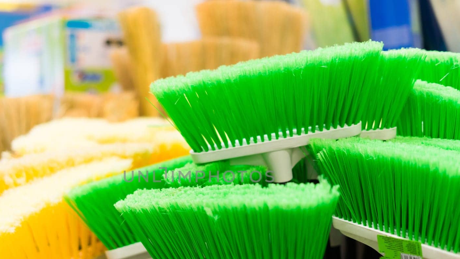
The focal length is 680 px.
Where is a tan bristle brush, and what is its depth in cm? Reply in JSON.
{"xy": [143, 52], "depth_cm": 165.6}
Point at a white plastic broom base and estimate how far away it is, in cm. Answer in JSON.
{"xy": [274, 151], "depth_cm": 87.0}
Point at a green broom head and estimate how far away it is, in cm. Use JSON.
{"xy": [272, 96], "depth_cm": 86.2}
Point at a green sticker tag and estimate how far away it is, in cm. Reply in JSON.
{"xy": [401, 251], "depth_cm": 77.4}
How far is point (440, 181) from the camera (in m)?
0.735
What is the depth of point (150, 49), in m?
1.646
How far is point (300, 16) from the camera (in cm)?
155.9
